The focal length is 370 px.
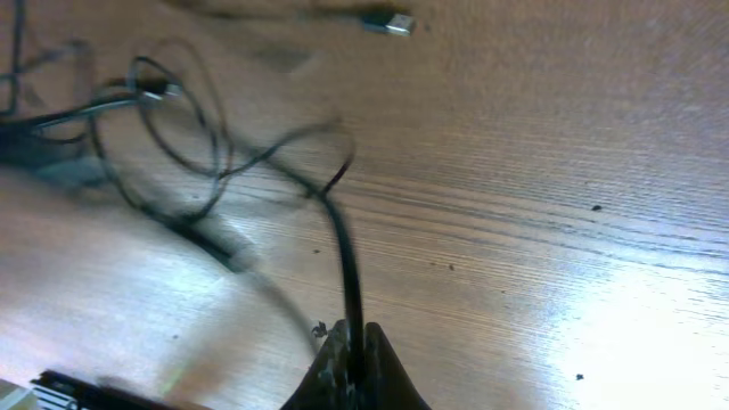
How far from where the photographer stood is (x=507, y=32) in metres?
0.206

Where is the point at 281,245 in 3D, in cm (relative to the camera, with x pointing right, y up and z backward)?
(-6.7, -3.5, -31.4)

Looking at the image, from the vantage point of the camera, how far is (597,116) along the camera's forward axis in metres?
0.207

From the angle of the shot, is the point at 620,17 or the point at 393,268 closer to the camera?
the point at 620,17

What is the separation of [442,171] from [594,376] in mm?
188

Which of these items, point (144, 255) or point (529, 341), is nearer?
point (529, 341)

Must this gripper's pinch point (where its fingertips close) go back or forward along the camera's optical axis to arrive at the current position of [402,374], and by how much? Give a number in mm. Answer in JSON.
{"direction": "back", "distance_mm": 29}

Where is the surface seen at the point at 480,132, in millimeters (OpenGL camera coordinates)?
(74, 44, -230)

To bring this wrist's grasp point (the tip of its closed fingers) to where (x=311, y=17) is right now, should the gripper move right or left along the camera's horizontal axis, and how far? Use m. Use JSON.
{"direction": "left", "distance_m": 0.032}

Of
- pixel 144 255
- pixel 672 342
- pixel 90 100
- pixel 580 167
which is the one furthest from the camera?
pixel 144 255

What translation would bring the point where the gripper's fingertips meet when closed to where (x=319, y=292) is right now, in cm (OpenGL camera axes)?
(-3.6, -4.1, -22.4)

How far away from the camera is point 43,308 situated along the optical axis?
47.9cm

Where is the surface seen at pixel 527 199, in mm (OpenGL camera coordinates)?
(106, 3, -235)

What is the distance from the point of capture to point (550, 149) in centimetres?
22.1

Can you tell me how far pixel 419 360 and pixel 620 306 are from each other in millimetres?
154

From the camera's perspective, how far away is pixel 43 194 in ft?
1.284

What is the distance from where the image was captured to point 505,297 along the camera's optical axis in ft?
0.872

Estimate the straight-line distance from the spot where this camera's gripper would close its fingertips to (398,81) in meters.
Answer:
0.181

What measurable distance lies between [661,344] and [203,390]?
44.8 cm

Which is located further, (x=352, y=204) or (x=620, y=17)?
(x=352, y=204)

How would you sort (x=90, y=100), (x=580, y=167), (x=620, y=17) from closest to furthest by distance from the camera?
(x=620, y=17) → (x=580, y=167) → (x=90, y=100)

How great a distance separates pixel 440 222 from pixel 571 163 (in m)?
0.089

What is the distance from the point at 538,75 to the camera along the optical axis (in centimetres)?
20.9

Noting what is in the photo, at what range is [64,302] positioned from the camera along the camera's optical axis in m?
0.458

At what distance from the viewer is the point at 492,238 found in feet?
0.828

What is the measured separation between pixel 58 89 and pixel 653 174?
1.519ft

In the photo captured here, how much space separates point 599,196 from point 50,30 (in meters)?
0.437
